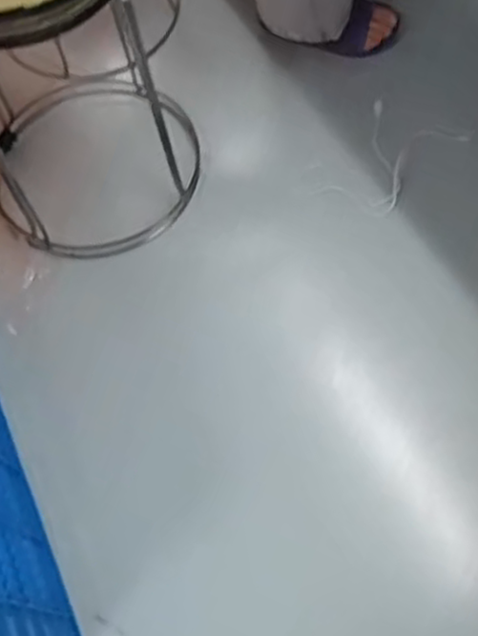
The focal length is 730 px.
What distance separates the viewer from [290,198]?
1.261 meters

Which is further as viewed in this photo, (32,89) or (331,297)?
(32,89)

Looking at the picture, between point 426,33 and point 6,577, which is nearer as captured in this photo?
point 6,577

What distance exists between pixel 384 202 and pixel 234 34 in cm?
53.4

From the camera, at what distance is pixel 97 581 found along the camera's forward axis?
1.035 meters

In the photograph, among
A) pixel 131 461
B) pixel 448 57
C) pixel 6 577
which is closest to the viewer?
pixel 6 577

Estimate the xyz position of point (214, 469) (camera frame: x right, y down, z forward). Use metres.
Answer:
(-0.039, 0.247, 1.182)

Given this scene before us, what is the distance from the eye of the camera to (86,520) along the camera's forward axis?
1.090m

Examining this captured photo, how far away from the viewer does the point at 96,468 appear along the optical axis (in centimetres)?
114.1

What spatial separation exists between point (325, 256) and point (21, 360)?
1.733ft

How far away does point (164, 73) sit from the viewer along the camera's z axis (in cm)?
144.7

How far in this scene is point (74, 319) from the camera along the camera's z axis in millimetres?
1227

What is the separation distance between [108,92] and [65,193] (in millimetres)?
206

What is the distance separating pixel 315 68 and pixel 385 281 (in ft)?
1.488

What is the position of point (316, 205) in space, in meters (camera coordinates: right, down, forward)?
(0.134, -0.193, 1.255)

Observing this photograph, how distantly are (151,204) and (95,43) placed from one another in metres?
0.452

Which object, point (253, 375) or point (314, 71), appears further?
point (314, 71)

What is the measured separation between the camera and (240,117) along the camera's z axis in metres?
1.408

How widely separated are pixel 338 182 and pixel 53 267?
50.1cm

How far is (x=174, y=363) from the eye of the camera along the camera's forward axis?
1.234 metres

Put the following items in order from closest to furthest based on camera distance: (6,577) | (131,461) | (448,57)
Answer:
(6,577) < (131,461) < (448,57)

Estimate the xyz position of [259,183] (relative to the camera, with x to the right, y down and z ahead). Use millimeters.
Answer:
(38, -231, 1265)

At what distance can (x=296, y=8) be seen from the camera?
4.089 ft
